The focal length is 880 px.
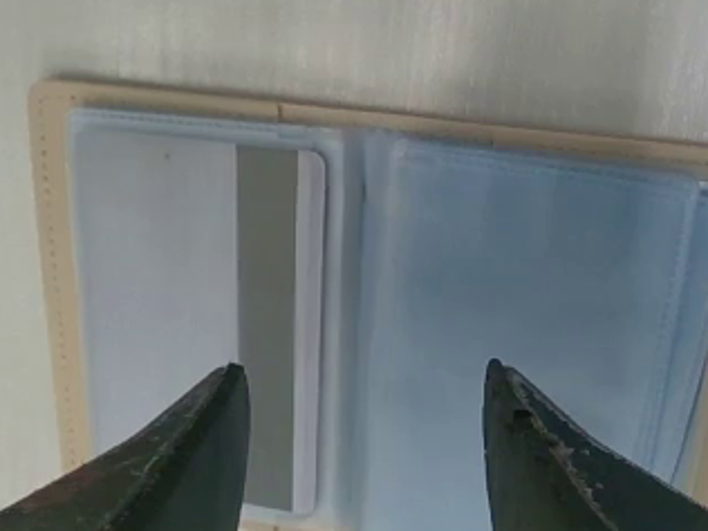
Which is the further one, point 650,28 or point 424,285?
point 424,285

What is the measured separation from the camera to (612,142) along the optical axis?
0.521 feet

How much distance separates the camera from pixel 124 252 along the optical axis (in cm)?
19.4

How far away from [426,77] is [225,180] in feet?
0.151

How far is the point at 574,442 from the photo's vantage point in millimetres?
107

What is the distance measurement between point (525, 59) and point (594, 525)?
100 mm

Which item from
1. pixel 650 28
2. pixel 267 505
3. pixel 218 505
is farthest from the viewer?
pixel 267 505

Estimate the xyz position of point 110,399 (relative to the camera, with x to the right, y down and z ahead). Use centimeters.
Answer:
(-5.8, 3.2, 21.1)

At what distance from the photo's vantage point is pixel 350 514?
20.1 cm

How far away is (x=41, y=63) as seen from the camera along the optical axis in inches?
7.60

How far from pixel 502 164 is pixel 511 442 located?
64mm

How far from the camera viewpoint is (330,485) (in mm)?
199

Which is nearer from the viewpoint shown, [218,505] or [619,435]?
[218,505]

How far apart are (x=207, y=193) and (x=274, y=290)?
2.4 centimetres

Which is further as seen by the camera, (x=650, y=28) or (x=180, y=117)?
(x=180, y=117)

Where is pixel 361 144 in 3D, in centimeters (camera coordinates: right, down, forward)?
(0.2, -2.4, 17.2)

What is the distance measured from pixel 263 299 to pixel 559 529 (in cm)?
10.9

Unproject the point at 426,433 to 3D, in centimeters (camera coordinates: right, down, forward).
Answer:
(1.6, 3.6, 18.5)

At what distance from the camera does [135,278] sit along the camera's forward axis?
0.195 m

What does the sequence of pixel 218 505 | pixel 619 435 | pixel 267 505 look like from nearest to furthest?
pixel 218 505, pixel 619 435, pixel 267 505

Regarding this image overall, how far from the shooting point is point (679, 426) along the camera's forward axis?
169mm

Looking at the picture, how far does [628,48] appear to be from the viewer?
0.154 meters

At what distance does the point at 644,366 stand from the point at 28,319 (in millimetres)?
145
